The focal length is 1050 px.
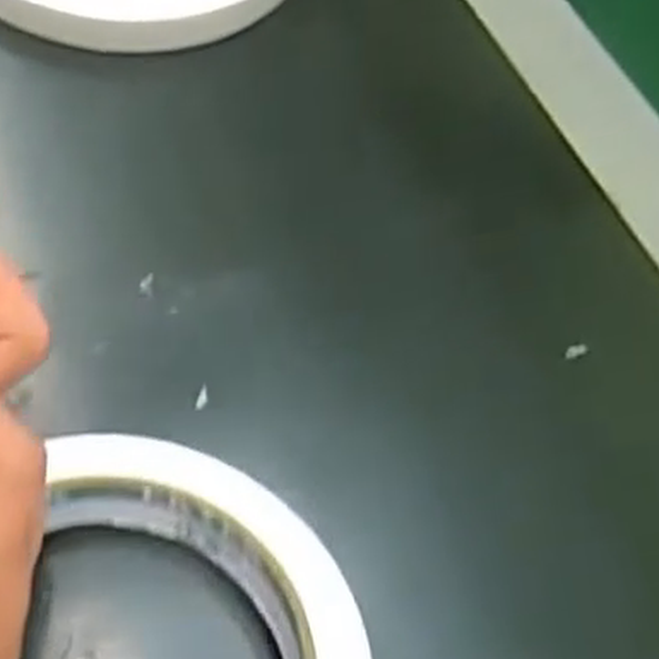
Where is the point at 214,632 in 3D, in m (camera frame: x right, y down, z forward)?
(-0.027, 0.069, 0.251)

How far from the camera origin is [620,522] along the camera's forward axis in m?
0.280

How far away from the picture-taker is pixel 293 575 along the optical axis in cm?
23.7

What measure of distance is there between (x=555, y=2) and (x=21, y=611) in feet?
0.861

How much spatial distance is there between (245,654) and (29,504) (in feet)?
0.231

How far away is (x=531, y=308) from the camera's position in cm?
31.6

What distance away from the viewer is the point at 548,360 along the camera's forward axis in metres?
0.306

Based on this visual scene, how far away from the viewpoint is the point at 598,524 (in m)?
0.282

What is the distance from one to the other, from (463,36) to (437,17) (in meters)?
0.011

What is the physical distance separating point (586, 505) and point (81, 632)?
0.128 meters

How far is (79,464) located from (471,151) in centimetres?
16.9

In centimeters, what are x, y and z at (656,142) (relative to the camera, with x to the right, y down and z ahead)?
(10.0, -5.9, 33.5)

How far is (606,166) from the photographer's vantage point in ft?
1.123

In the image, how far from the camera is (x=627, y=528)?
280 millimetres

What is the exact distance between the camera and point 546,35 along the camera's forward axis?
0.357 metres

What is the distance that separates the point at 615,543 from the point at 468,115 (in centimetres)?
14.3

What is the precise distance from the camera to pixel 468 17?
0.365 m

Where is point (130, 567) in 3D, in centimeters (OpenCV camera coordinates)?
(-4.7, 5.5, 25.1)
